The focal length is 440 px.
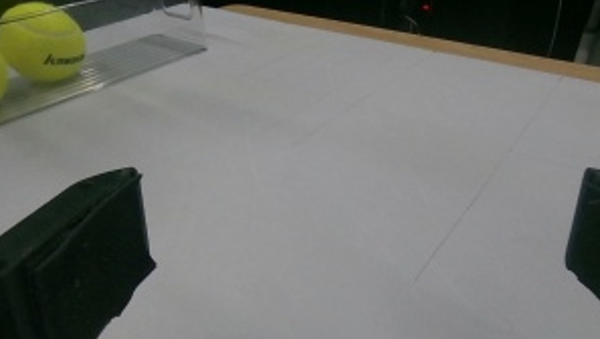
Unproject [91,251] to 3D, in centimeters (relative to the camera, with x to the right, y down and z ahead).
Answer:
(-3.4, 1.3, 7.3)

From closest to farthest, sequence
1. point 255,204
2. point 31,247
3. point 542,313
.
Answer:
point 31,247, point 542,313, point 255,204

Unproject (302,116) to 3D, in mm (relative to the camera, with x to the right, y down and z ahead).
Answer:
(2, -40, 329)

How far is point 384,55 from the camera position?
1.418 feet

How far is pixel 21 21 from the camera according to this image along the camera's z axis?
329 mm

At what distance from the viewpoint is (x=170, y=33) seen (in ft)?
1.400

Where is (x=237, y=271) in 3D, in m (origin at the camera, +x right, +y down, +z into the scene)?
(-0.028, 0.047, 0.202)

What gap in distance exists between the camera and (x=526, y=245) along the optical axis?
0.207m

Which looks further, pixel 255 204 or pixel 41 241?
pixel 255 204

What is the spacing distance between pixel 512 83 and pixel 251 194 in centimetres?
25.3

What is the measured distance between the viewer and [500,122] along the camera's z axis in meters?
0.310

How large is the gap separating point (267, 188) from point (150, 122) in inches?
5.10

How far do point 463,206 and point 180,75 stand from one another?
284 millimetres

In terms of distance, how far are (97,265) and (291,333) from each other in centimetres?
11.4

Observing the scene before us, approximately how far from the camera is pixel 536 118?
1.023 feet

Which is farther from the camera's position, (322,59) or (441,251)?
(322,59)

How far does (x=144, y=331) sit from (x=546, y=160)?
0.245m

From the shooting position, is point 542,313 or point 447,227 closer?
point 542,313

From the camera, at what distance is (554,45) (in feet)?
4.596

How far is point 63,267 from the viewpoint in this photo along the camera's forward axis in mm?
66

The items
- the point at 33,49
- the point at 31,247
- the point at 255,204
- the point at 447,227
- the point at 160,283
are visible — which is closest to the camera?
the point at 31,247

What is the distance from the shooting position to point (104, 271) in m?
0.076

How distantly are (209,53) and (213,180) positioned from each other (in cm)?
23.2
